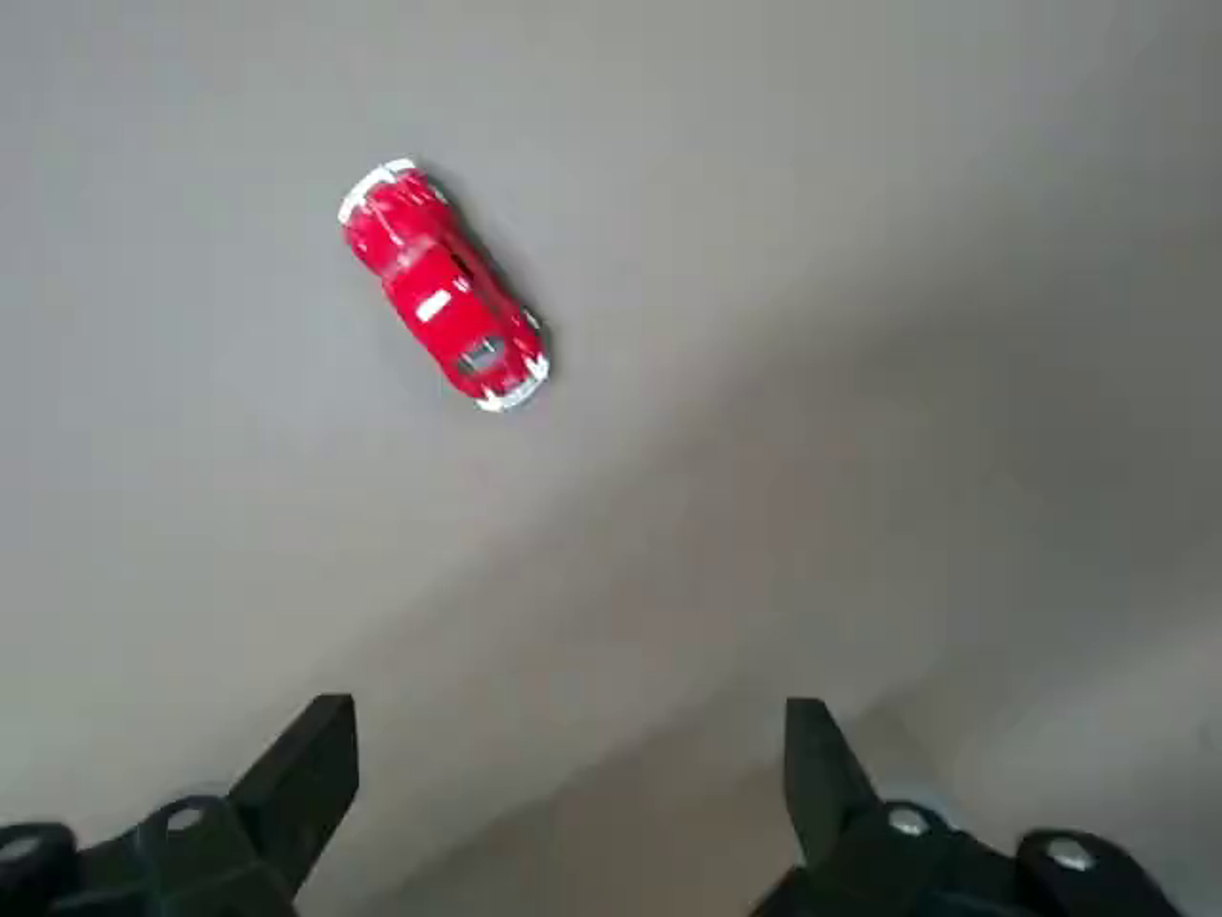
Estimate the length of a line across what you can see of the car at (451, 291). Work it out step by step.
Physical size ≈ 11.9 cm
Edge pixels: (367, 176), (530, 400)
Size in pixels = √((530 − 367)² + (400 − 176)²) = 277 px
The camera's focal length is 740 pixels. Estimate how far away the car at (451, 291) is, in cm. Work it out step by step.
Depth = focal length × physical size / size in pixels = 740 × 11.9 / 277 = 31.8 cm
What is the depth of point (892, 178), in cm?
31.3
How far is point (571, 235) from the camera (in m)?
0.332
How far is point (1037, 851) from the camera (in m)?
0.091
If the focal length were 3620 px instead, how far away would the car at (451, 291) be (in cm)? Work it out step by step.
Depth = focal length × physical size / size in pixels = 3620 × 11.9 / 277 = 155.5 cm
